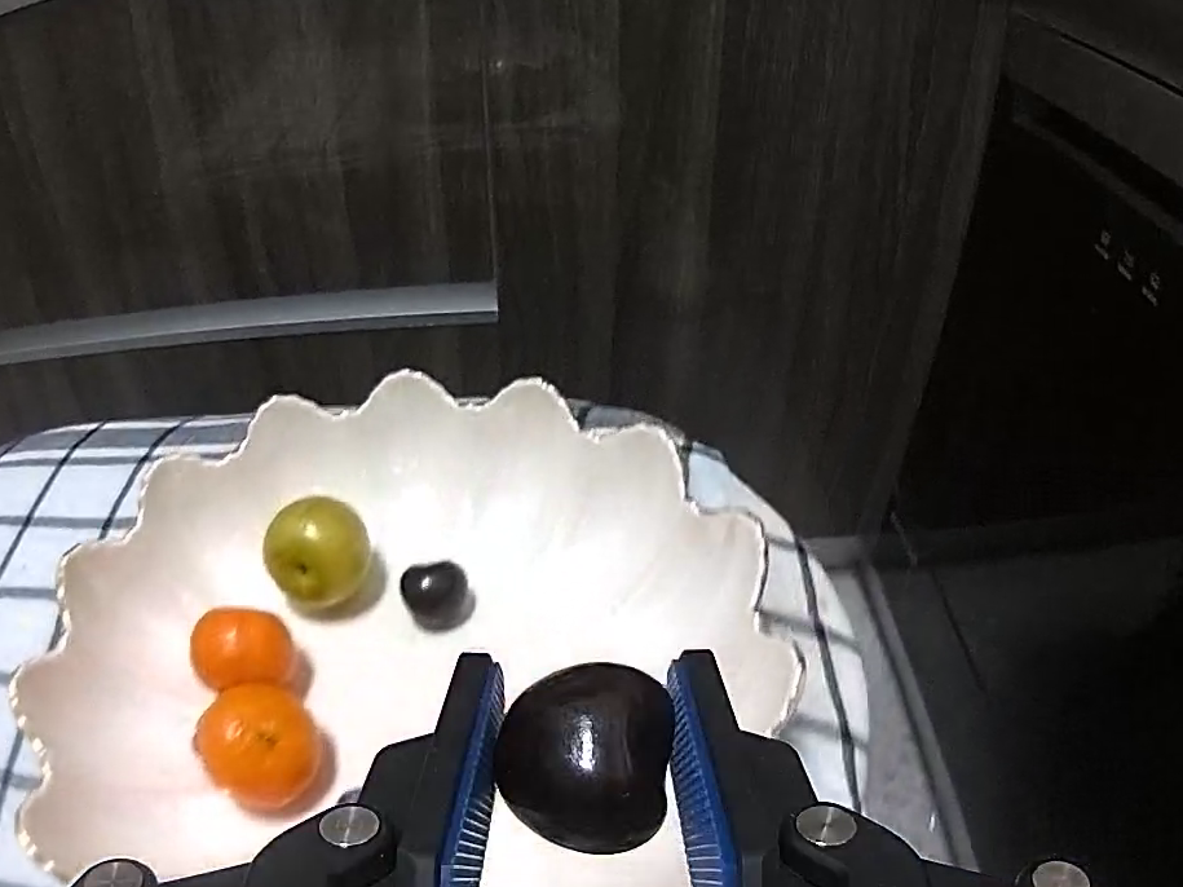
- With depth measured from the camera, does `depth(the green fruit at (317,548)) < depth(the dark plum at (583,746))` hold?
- No
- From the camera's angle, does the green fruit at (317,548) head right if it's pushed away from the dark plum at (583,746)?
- No
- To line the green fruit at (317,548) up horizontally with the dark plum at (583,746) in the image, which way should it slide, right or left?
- Right
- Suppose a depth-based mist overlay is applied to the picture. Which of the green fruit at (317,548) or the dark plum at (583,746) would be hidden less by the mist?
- The dark plum
